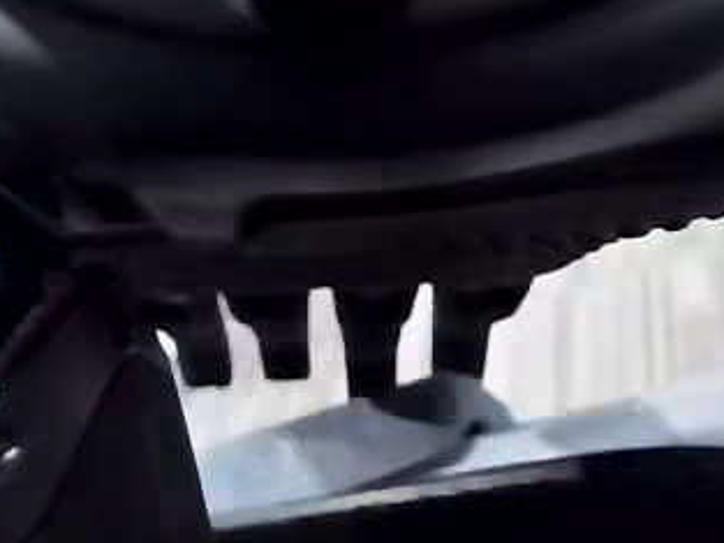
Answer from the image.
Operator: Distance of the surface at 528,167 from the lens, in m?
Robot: 0.069 metres
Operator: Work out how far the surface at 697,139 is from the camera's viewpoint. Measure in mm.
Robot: 70 millimetres
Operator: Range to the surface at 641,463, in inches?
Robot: 3.5 inches
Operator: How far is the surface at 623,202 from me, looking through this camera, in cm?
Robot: 7.5 centimetres
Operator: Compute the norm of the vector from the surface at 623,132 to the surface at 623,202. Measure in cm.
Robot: 1.0 centimetres
